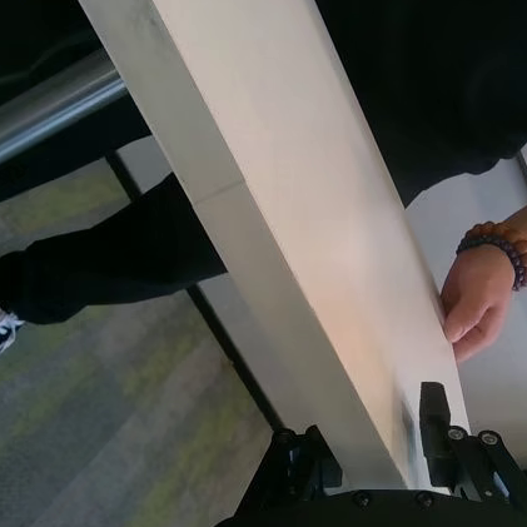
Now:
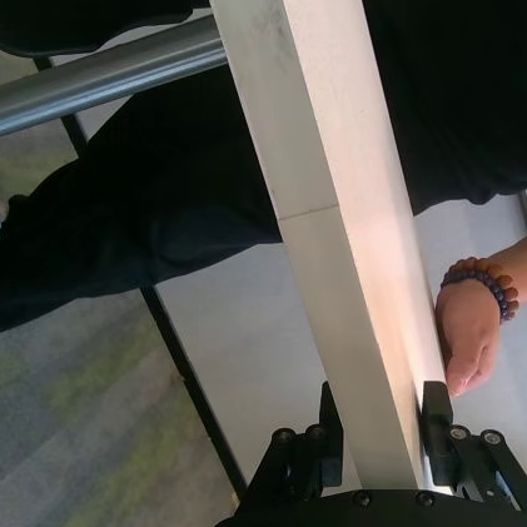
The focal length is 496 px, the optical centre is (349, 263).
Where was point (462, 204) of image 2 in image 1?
[465, 178]
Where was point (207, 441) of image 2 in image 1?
[260, 416]
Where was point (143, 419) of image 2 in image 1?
[202, 401]
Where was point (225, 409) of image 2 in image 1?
[273, 387]
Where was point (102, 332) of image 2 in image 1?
[157, 328]
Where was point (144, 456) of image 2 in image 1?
[207, 432]
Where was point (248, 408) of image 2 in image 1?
[293, 383]
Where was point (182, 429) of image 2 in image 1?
[236, 407]
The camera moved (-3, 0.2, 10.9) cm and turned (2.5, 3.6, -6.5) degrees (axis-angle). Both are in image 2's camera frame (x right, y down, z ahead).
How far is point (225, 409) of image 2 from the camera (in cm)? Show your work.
Same point in image 1: (273, 387)
Lens distortion: small
Corrected for the turn = (273, 387) rotated by (-2.5, -3.6, 6.5) degrees = (225, 400)
Parallax in y = 400 − 409 = -9 px, too small to triangulate
Depth by eye ≈ 142.0 cm
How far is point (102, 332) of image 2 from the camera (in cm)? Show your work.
Same point in image 1: (157, 328)
Lens distortion: small
Corrected for the turn = (157, 328) rotated by (-2.5, -3.6, 6.5) degrees = (111, 327)
Parallax in x = 111 − 102 = 9 px, too small to triangulate
Depth by eye ≈ 113.1 cm
